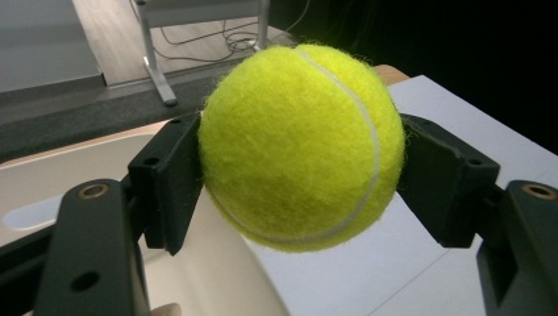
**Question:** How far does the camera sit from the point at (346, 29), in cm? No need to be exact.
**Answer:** 168 centimeters

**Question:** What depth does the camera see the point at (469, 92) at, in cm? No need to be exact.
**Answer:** 119 centimeters

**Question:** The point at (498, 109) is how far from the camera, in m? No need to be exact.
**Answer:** 1.11 meters

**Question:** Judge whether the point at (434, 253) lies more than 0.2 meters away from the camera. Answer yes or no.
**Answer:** Yes

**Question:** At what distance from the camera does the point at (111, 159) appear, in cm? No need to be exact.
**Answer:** 22 centimeters

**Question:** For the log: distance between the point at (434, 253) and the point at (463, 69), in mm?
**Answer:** 1143 millimeters

